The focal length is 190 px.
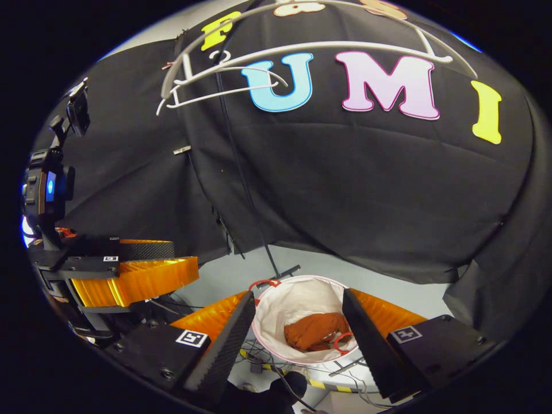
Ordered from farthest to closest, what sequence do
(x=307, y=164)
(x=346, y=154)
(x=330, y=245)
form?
(x=330, y=245) > (x=307, y=164) > (x=346, y=154)

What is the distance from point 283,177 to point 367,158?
0.387 meters

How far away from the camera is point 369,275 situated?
966 millimetres

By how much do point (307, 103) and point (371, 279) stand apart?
1.119 m

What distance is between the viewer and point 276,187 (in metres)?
0.887

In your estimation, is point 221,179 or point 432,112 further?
point 221,179

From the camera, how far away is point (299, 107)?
0.589 meters

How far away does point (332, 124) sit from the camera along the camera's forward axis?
576 mm

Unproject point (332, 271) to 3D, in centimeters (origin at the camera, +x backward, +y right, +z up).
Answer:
(-105.8, 35.3, -46.3)

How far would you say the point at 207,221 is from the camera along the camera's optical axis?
1116mm

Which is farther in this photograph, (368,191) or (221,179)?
(221,179)

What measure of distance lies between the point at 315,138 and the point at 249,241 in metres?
0.882

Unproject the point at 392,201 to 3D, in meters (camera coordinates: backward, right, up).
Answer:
(-0.636, 0.470, 0.028)

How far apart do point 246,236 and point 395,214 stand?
3.012 ft

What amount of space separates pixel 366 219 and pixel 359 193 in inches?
6.38

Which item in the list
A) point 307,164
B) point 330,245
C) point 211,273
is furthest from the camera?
point 211,273

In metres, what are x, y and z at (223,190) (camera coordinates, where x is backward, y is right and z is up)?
(-1.035, -0.304, 0.112)

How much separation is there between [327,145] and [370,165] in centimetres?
18.1

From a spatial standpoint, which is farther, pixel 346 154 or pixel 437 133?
pixel 346 154

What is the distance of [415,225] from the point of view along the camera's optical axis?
636 mm

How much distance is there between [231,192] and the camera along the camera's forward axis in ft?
3.455

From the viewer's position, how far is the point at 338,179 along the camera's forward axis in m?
0.706

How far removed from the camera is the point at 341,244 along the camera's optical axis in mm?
942
